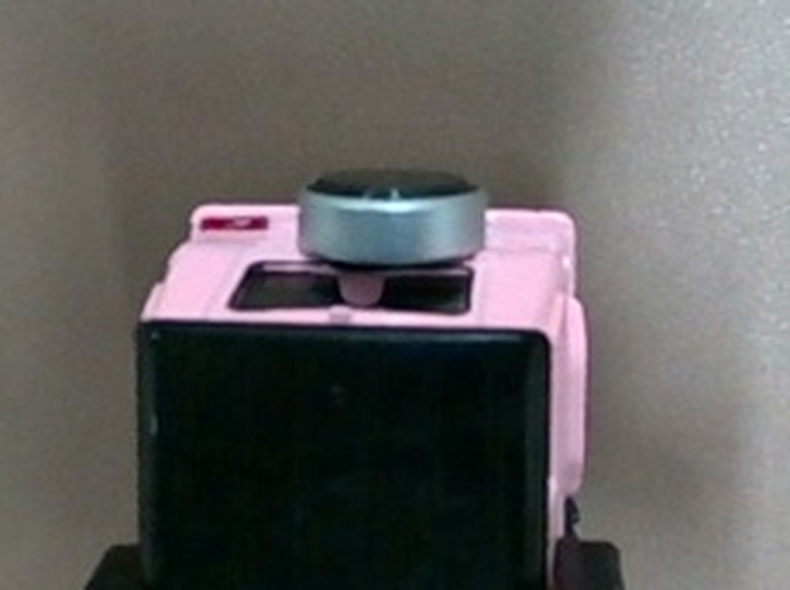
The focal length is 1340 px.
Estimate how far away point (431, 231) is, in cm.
14.0
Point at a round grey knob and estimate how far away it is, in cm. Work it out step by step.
Position in the image: (365, 217)
Edge pixels: (300, 217), (486, 217)
Size in the image = 486 − 300 = 186 px
Physical size ≈ 2.0 cm
Distance = focal length × physical size / size in the image = 1340 × 2.0 / 186 = 14.4 cm
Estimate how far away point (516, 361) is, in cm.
13.0
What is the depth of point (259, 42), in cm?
18.0
